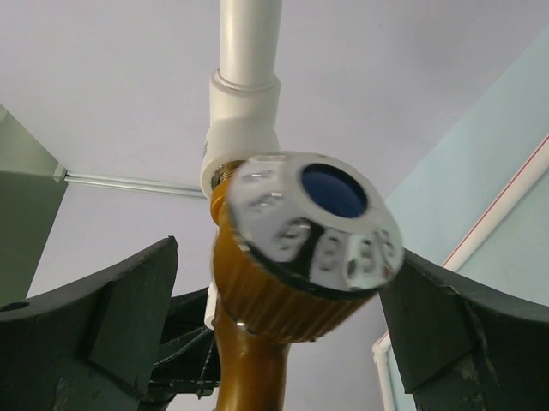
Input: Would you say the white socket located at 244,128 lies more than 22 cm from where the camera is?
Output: Nope.
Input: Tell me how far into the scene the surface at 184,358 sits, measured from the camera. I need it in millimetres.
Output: Around 307 mm.
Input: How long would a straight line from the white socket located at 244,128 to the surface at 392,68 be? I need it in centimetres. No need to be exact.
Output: About 48 cm, straight-line.
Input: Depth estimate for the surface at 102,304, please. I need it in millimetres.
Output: Its depth is about 86 mm.
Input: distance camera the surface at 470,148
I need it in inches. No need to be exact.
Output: Somewhere near 23 in.
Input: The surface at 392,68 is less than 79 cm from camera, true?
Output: Yep.
